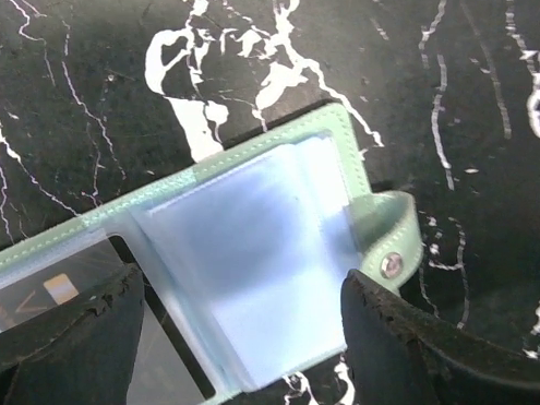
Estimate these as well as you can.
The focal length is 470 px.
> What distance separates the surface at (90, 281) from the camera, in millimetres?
About 162 mm.
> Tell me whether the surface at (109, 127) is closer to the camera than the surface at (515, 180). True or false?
True.
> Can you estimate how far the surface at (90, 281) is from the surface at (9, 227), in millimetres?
About 33 mm.
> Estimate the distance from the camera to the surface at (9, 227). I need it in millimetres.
About 159 mm.
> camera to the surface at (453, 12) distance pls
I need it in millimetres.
About 171 mm.
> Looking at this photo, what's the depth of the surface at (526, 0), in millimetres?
About 176 mm.
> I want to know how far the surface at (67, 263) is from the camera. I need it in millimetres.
About 159 mm.
